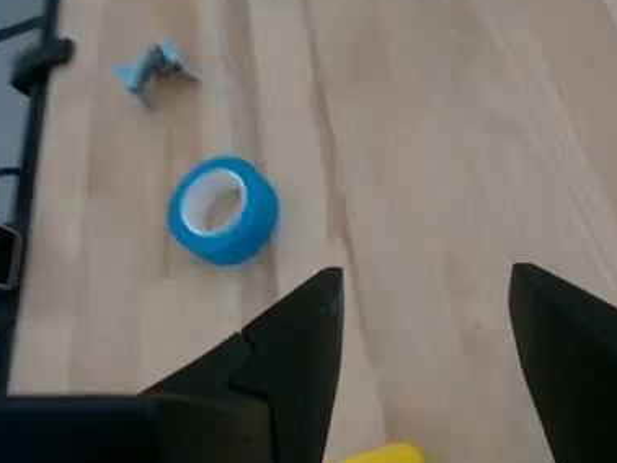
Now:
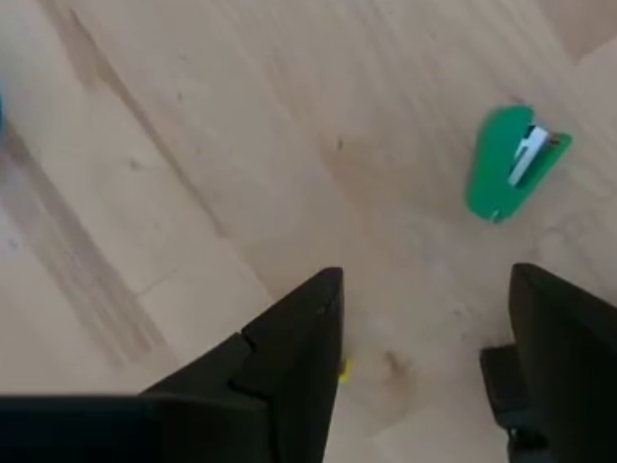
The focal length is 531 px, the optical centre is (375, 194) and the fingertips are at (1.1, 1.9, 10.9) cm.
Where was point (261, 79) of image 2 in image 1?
[438, 267]
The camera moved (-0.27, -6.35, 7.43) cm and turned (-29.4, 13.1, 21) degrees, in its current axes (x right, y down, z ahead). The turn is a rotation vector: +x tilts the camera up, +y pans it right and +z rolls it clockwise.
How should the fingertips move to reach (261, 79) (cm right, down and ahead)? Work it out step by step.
In image 1: (438, 267)
Lens distortion: small
Without the rotation = (438, 267) rotated by (29.4, -13.1, -21) degrees = (287, -17)
Shift in y = -17 - 79 = -96 px
Pixels from centre = -17 - 194 = -211 px
Depth = (focal length * move down - pixels from centre * move ahead) / shift = (531 * (-6.35) - (-211) * 7.43) / (-96) = (-3371.85 - (-1567.73)) / (-96) = -1804.12 / (-96) = 18.8 cm
Right of the camera = (x - centre x) * depth / focal length = (261 - 375) * 18.8 / 531 = -4.0 cm
Down from the camera = (y - centre y) * depth / focal length = (79 - 194) * 18.8 / 531 = -4.1 cm
Offset = (right, down, depth) - fingertips = (-4.0, -4.1, 18.8) - (1.1, 1.9, 10.9) = (-5.1, -6.0, 7.9) cm
If I closed now, would that point be between the fingertips? no
